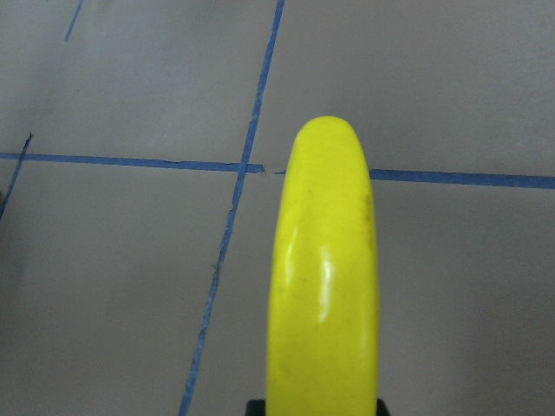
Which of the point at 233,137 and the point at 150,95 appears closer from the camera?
the point at 233,137

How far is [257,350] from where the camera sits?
0.369 m

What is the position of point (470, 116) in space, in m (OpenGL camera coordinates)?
(0.168, 0.079, -0.351)

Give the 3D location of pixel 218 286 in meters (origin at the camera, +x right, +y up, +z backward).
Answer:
(-0.060, -0.081, -0.406)

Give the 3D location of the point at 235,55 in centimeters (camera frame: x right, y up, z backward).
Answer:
(-5.3, 18.6, -49.1)

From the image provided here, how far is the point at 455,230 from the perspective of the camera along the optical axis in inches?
12.97

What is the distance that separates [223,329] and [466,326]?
21.6 cm

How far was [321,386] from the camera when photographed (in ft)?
0.369

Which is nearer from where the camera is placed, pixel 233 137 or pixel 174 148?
pixel 233 137

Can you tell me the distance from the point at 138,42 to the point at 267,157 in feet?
0.998

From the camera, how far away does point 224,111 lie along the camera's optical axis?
18.56 inches

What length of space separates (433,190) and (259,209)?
16.7cm

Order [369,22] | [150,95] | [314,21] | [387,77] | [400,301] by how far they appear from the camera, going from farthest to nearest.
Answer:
[150,95]
[314,21]
[369,22]
[387,77]
[400,301]

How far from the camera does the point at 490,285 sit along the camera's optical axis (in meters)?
0.308

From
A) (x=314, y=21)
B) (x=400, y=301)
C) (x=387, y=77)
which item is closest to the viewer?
(x=400, y=301)

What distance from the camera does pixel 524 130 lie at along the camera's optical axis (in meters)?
0.330

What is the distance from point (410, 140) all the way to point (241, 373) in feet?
0.868

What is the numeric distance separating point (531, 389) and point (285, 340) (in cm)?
25.2

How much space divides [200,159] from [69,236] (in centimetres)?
21.0

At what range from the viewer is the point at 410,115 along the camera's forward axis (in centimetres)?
37.5

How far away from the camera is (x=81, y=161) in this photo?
55.3 centimetres

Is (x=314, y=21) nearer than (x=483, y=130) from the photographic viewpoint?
No

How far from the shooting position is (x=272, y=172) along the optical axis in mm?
419
